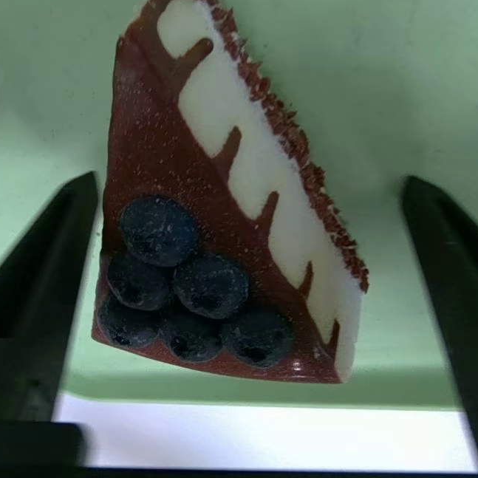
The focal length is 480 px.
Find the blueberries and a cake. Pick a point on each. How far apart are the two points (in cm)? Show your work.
Blueberries: pixel (211, 286), depth: about 9.6 cm
Cake: pixel (204, 190), depth: about 8.9 cm
Offset in the image plane: about 1.9 cm
Depth offset = 9.6 - 8.9 = 0.7 cm
Straight-line distance = sqrt(offset in the image plane^2 + depth offset^2) = sqrt(1.9^2 + 0.7^2) = 2.0 cm
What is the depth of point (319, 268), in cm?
11.2
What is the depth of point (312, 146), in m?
0.125
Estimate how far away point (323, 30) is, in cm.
10.7
